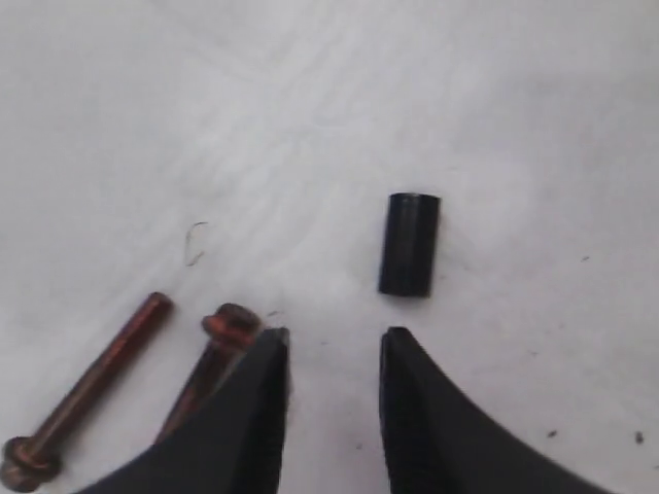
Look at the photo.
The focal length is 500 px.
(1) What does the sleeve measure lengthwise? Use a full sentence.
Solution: At full length, the sleeve measures close to 3 centimeters.
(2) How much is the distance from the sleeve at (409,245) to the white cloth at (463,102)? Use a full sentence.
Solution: Going straight from the sleeve to the white cloth covers 5 centimeters.
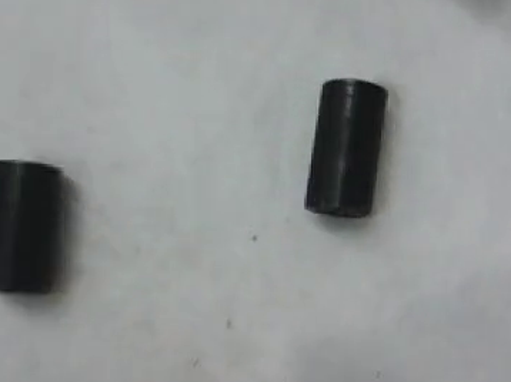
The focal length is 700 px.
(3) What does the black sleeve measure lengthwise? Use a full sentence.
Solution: At full length, the black sleeve measures close to 4 centimeters.
